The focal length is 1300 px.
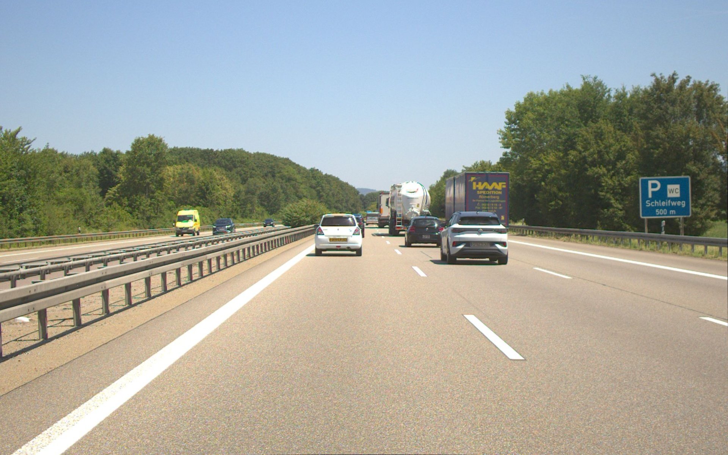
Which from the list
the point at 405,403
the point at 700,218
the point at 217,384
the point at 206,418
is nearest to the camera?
the point at 206,418

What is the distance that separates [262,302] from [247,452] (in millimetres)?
14092

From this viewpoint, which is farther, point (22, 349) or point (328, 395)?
point (22, 349)

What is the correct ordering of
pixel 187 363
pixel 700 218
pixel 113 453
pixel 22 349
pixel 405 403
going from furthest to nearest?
pixel 700 218 > pixel 22 349 > pixel 187 363 > pixel 405 403 > pixel 113 453

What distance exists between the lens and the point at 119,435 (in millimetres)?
8941

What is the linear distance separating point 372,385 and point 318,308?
9.04 meters

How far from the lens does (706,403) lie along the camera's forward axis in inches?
421

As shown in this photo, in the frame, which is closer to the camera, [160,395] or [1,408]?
[1,408]

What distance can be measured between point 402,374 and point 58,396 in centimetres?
330

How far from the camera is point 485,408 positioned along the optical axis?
10.2 m

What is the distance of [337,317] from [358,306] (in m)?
2.32

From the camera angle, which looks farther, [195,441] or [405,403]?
[405,403]

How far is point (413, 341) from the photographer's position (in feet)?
50.8

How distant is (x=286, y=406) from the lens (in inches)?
406

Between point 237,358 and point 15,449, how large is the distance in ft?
17.9

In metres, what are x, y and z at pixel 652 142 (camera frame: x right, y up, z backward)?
(17.76, 4.88, -79.36)

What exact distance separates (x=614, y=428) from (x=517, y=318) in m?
9.76

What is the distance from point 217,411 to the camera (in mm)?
10007

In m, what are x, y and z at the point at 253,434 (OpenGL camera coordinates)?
(-0.74, -1.45, -8.93)

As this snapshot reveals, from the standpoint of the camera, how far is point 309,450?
839 centimetres

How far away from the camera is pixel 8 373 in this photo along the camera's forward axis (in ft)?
41.0

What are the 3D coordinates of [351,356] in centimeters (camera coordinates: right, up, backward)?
(-11, -142, -1384)

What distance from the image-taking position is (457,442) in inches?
345
